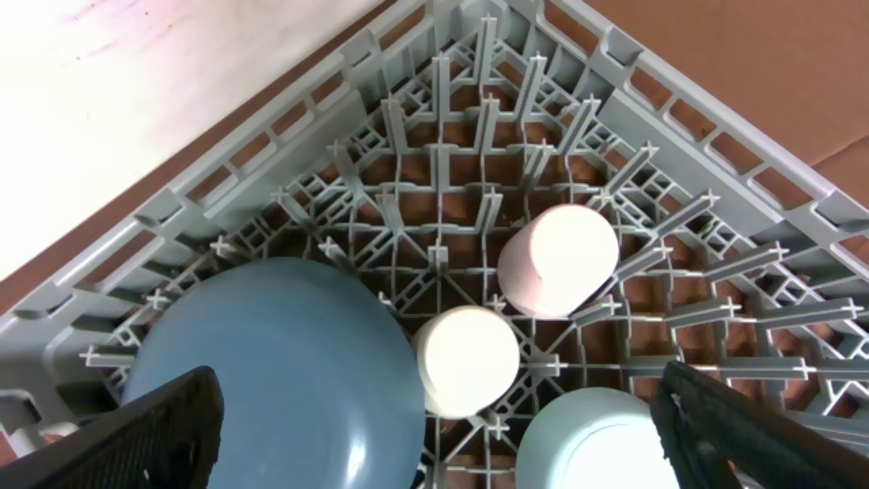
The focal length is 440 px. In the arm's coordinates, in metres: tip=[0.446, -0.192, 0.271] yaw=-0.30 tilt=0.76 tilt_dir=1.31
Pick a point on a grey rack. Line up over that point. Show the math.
Grey rack: pixel (272, 150)
Where the gripper would land: (443, 396)
Offset right in the picture ≈ -0.137 m
Offset up in the picture ≈ 0.185 m
Picture right, in the arm's axes = (cos(yaw), sin(yaw)) = (cos(-0.30), sin(-0.30)) = (0.955, -0.296)
Picture up, in the arm's axes = (-sin(yaw), cos(yaw)) = (0.296, 0.955)
Move = offset right × picture right + offset up × picture up = -0.137 × (0.955, -0.296) + 0.185 × (0.296, 0.955) = (-0.076, 0.217) m
Target = tip + move = (0.446, -0.192) + (-0.076, 0.217) = (0.370, 0.025) m
Length of the move = √((-0.076)² + 0.217²) = 0.230 m
Lined up to begin with (within 0.02 m)? 0.230 ≥ 0.02, so no
